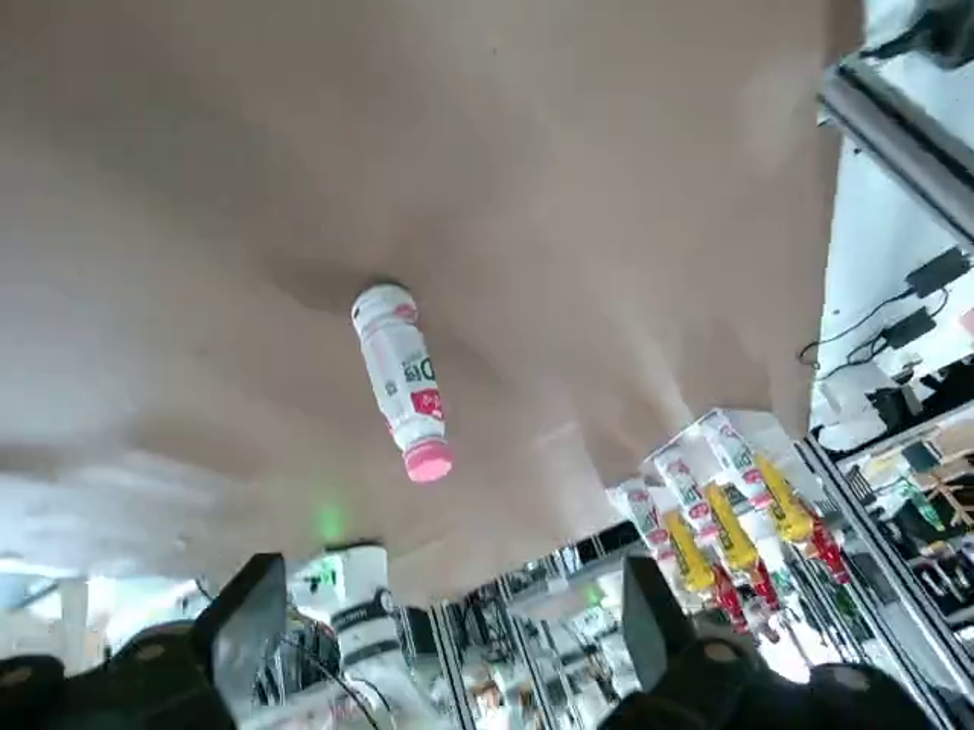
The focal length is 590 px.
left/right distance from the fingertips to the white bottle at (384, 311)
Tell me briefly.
Approximately 10.1 cm to the left.
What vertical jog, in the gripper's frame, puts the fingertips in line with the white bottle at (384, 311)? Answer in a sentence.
Go 5.8 cm up.
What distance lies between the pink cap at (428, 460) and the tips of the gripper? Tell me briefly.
approx 35.6 cm
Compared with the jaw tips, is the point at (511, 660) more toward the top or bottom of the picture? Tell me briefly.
The point at (511, 660) is nearer the bottom of the picture than the jaw tips.
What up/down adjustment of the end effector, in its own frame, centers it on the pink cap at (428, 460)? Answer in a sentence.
Go 6.8 cm down.
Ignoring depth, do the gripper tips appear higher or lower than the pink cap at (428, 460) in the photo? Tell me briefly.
In the photo, the gripper tips appear lower than the pink cap at (428, 460).
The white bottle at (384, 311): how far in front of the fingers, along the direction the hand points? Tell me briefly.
Roughly 42.8 cm.
